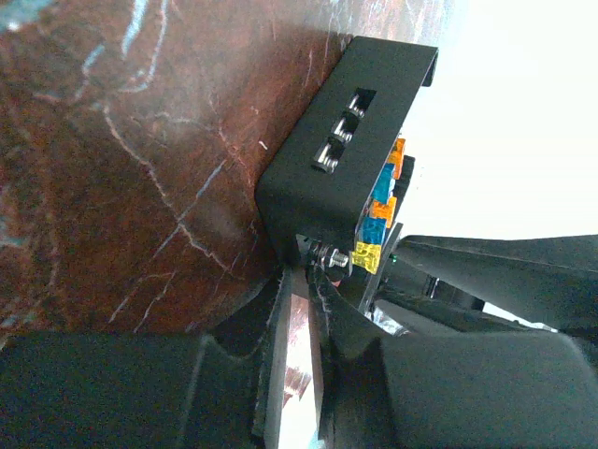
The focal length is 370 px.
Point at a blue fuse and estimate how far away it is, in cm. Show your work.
Location: (375, 226)
Edges: (372, 243), (375, 219)
Apparent size = √((375 − 372)² + (243 − 219)²) = 24 px
Real size ≈ 1.1 cm
Depth = focal length × real size ÷ apparent size = 370 × 1.1 ÷ 24 = 17.0 cm
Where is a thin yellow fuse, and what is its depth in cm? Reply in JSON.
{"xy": [366, 254], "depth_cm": 14.9}
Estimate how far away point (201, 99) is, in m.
0.075
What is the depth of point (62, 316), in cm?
6.1
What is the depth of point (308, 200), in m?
0.102
